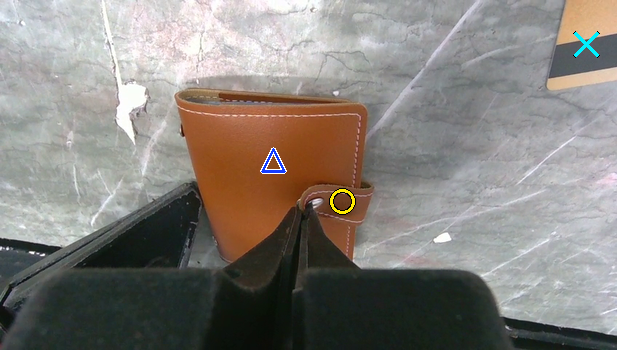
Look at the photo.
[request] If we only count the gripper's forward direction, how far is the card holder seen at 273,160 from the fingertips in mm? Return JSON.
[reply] {"result_mm": 10}
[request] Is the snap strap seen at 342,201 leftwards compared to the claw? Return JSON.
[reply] {"result": false}
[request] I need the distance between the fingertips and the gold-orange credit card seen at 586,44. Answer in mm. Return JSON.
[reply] {"result_mm": 128}
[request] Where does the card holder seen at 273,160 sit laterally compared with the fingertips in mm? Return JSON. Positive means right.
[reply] {"right_mm": -12}
